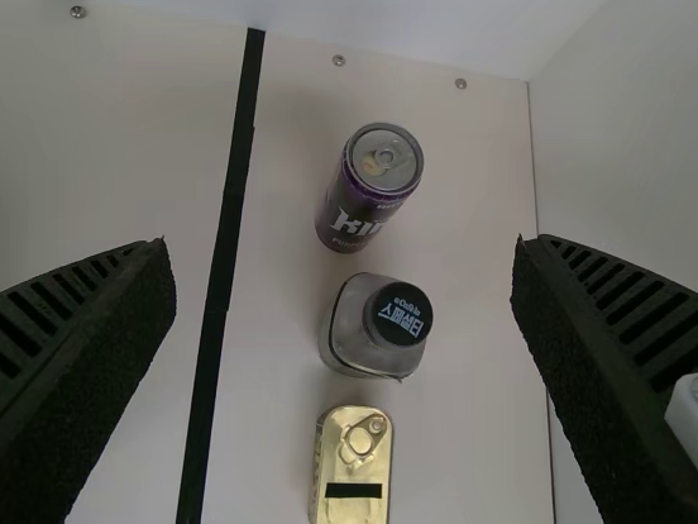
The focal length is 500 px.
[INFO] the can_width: 51 millimetres
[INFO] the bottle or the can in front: The bottle
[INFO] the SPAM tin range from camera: 370 millimetres
